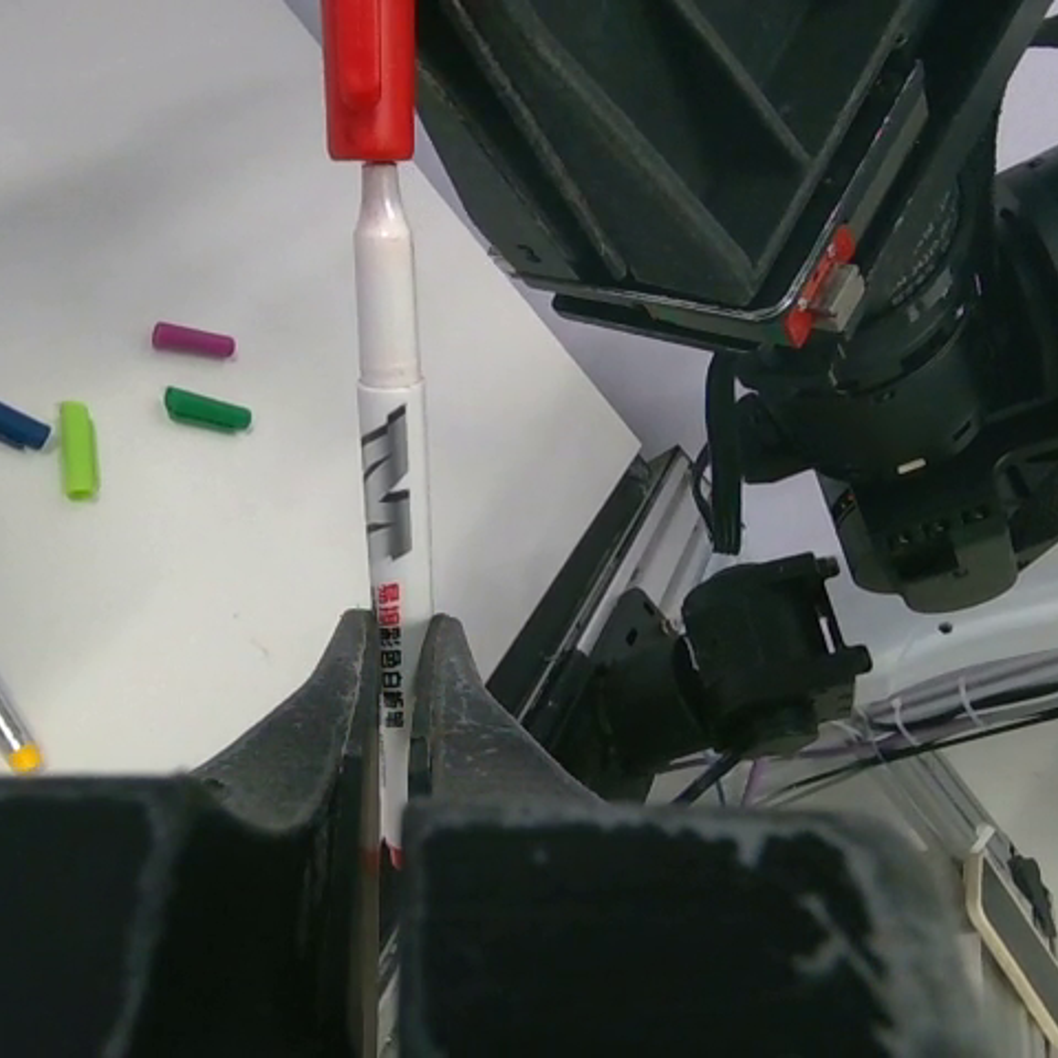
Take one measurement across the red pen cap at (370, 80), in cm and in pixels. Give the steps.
Physical span: about 1.0 cm
Edges: (327, 80), (413, 80)
Apparent span = 413 - 327 = 86 px
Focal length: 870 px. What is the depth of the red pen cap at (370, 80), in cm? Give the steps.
Distance from the camera = focal length * physical span / apparent span = 870 * 1.0 / 86 = 10.1 cm
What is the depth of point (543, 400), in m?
0.625
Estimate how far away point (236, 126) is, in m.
0.529
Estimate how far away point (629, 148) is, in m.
0.116
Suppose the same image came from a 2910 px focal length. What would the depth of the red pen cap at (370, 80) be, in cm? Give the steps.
Distance from the camera = focal length * physical span / apparent span = 2910 * 1.0 / 86 = 33.8 cm
